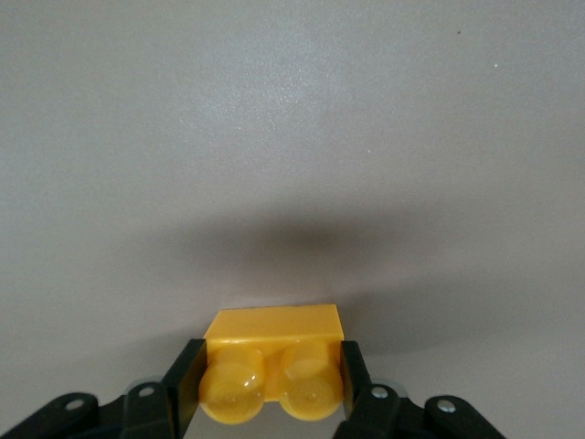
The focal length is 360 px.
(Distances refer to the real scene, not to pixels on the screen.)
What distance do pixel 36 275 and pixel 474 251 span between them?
229 millimetres

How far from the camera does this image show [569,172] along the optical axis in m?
0.172

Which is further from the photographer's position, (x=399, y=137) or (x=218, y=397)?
(x=399, y=137)

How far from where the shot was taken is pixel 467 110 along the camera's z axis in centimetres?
16.7

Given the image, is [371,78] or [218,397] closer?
[218,397]

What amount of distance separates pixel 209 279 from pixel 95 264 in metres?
0.060

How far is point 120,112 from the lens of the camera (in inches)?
6.66

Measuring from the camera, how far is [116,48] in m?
0.164

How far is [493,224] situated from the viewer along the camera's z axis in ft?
0.582

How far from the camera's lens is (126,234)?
181 mm

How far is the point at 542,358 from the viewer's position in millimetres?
191

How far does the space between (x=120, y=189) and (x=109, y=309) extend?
65 millimetres

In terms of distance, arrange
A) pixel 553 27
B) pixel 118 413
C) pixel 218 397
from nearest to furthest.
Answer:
1. pixel 118 413
2. pixel 218 397
3. pixel 553 27

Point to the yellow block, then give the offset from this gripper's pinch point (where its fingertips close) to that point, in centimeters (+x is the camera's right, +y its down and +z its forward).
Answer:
[272, 369], offset (0.0, 0.2, -1.0)

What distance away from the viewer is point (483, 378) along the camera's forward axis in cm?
19.4

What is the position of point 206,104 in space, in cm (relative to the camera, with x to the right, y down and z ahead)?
(-4.2, -5.6, 16.8)

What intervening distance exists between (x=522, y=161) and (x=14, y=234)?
259 mm

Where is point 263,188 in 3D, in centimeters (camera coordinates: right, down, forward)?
(-1.6, -1.7, 17.5)
